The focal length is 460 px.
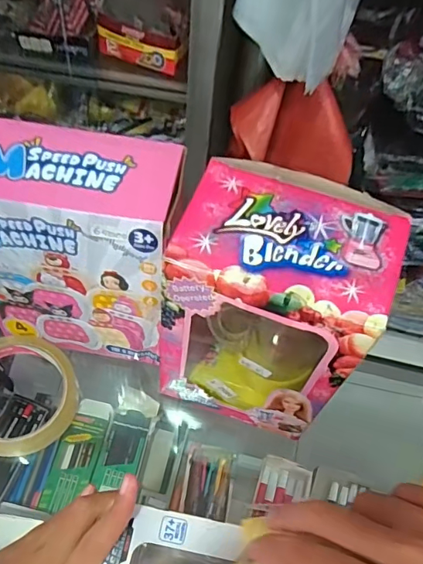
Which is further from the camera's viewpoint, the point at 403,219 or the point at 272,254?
the point at 403,219

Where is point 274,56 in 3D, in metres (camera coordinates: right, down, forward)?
(0.089, -0.318, 0.877)

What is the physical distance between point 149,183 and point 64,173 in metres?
0.04

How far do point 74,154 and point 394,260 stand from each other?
0.17 m

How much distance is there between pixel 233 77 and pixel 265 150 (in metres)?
0.34

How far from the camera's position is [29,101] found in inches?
48.34

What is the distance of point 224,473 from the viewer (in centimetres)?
49.2

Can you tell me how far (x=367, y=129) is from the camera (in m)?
1.17

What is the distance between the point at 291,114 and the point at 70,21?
426mm

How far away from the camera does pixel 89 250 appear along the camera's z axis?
272 mm

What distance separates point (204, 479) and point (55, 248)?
33.5cm

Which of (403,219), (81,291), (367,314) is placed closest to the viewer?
(367,314)

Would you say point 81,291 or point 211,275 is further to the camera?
point 81,291

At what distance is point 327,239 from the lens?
24.9cm

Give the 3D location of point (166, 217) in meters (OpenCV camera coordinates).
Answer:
(-0.025, -0.027, 0.255)

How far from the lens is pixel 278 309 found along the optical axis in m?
0.23

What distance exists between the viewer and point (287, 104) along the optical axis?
0.94 metres

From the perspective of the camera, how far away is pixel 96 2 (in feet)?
3.24

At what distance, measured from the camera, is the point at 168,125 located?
3.864 feet

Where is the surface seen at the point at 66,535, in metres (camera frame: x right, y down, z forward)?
(-0.080, 0.138, 0.220)

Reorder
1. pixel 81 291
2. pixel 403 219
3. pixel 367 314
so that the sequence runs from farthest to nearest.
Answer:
pixel 81 291
pixel 403 219
pixel 367 314

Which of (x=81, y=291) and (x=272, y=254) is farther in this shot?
(x=81, y=291)

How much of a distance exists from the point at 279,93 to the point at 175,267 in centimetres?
77.1
